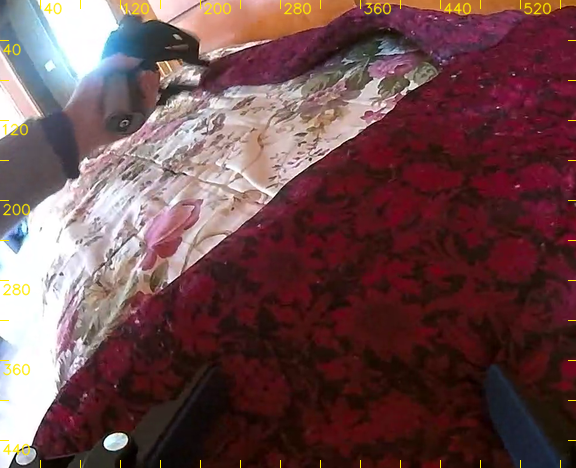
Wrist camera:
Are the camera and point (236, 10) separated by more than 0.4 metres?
yep
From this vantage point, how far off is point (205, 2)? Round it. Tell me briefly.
Depth: 0.73 metres.
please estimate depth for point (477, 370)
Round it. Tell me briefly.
Looks like 0.09 metres.
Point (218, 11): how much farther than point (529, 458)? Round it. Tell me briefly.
Roughly 0.67 metres farther from the camera.
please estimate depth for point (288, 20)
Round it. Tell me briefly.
Around 0.63 metres.
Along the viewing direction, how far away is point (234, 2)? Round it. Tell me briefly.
Point (234, 2) sits about 0.67 metres away.
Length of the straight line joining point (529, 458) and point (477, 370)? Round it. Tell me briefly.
About 0.04 metres apart.
